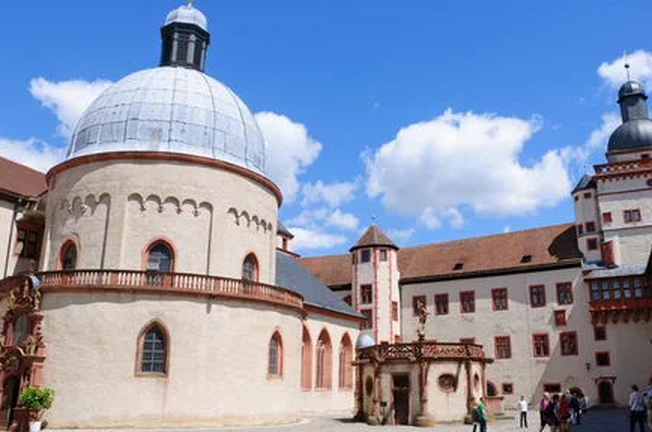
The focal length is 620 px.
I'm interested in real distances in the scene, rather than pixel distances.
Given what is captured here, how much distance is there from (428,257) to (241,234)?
2787 cm

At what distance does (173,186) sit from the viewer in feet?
99.2

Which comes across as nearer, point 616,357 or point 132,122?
point 132,122

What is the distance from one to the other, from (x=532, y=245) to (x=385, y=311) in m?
13.7

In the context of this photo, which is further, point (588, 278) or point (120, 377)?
point (588, 278)

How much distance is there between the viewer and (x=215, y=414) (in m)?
27.1

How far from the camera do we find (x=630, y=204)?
4718cm

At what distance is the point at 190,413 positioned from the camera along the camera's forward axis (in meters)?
26.6

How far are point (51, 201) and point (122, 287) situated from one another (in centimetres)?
798

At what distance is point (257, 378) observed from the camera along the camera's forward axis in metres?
28.9

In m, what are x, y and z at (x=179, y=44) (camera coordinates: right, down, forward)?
(-8.82, -10.42, 38.24)

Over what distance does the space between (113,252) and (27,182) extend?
12.5m

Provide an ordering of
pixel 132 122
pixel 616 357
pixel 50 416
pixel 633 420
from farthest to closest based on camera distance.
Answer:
pixel 616 357
pixel 132 122
pixel 50 416
pixel 633 420

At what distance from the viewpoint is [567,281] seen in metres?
47.1

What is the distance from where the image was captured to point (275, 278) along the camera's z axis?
127 ft

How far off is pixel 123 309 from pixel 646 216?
128ft

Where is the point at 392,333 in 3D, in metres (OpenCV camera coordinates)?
(5.47, 9.59, 50.57)

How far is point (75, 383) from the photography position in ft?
85.3

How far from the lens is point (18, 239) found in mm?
34759

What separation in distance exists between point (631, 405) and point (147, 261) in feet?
69.3

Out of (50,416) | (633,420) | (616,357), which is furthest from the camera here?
(616,357)

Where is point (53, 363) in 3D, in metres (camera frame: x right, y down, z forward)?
(-10.99, 5.98, 26.29)

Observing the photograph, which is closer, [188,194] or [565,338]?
[188,194]
